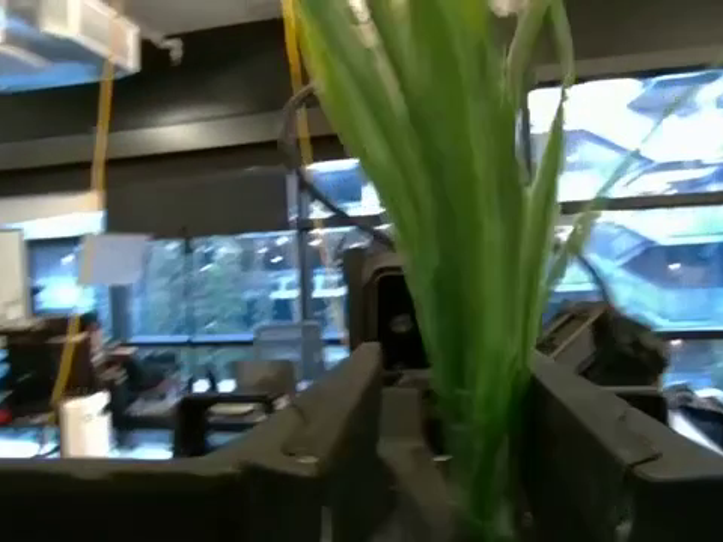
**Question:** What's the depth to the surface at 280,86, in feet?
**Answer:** The camera is separated from the surface at 280,86 by 10.8 feet.

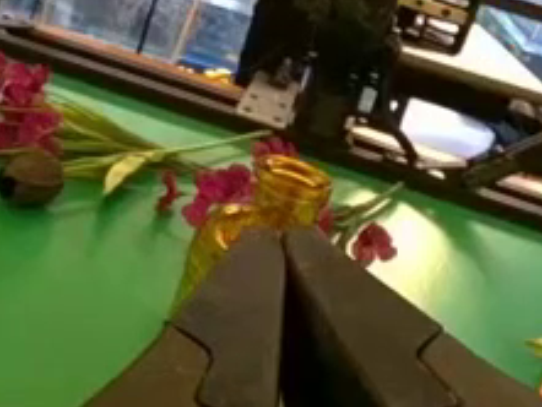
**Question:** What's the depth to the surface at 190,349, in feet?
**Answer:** The camera is separated from the surface at 190,349 by 0.2 feet.

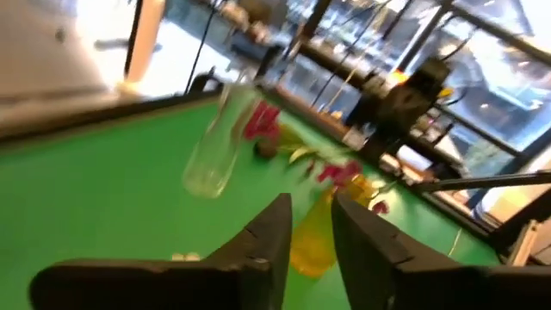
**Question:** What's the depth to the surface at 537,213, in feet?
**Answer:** The camera is separated from the surface at 537,213 by 2.1 feet.

